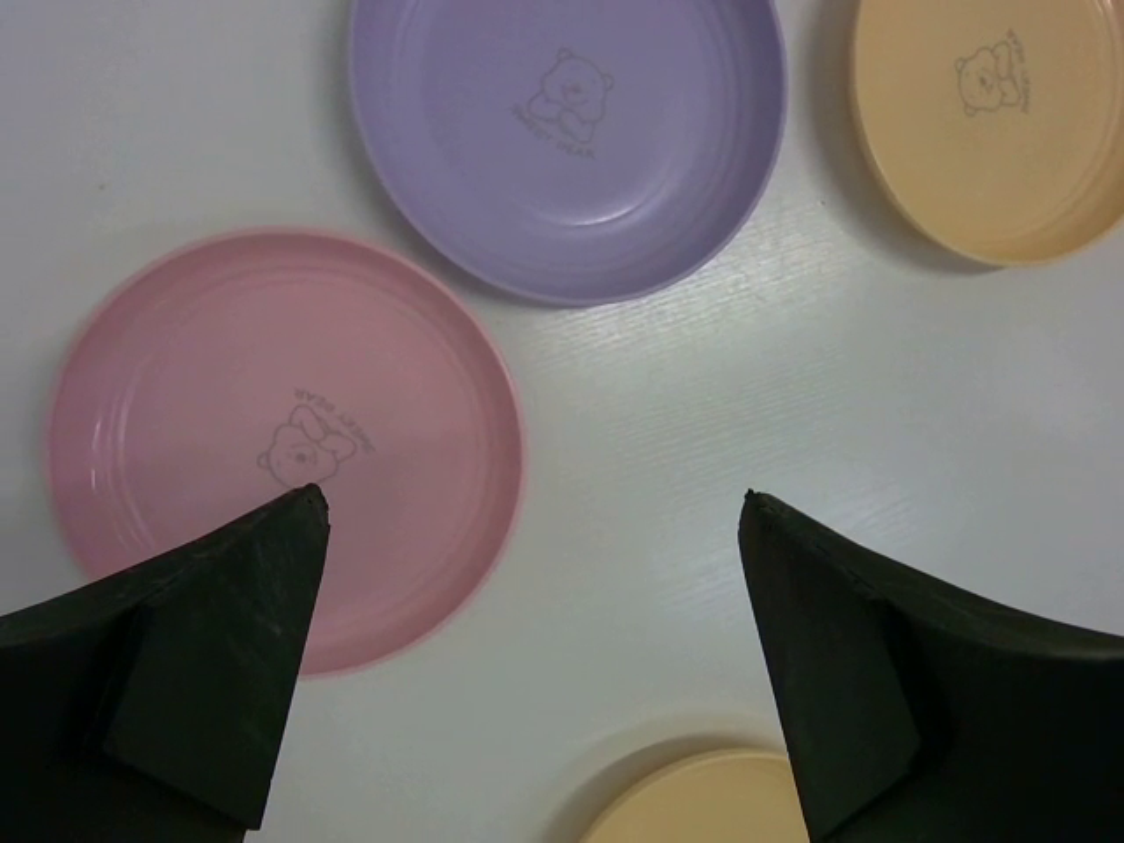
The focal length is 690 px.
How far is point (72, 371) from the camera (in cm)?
27.8
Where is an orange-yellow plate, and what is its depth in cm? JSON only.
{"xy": [989, 100], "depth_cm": 37.0}
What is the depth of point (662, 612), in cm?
36.6
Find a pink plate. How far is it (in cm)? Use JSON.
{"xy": [264, 364], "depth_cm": 30.9}
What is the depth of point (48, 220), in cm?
29.0
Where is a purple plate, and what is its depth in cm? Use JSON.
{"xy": [580, 148], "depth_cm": 32.8}
